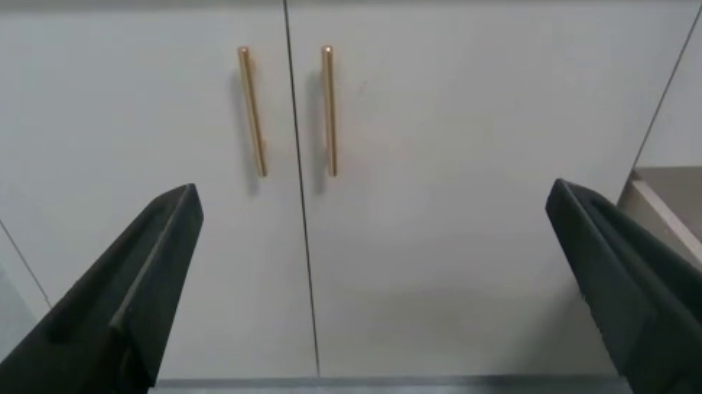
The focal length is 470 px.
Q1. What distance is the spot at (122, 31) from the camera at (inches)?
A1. 16.8 in

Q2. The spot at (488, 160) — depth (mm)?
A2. 527 mm

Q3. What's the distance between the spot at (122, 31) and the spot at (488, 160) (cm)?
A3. 38.9 cm

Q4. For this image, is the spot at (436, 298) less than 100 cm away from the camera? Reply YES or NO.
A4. YES

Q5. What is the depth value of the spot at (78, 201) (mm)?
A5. 546 mm

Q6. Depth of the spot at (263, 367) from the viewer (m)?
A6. 0.771 m

